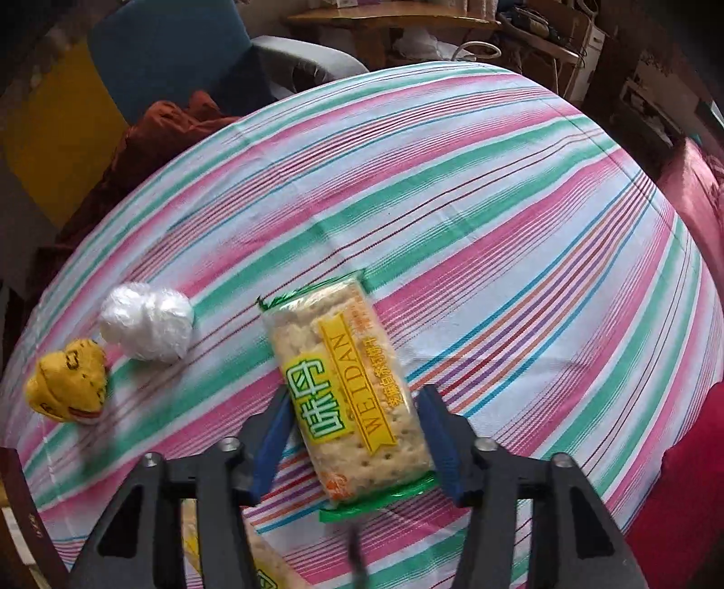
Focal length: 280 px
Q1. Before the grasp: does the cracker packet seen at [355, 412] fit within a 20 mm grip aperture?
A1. No.

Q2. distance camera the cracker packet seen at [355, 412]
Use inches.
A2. 4.2 in.

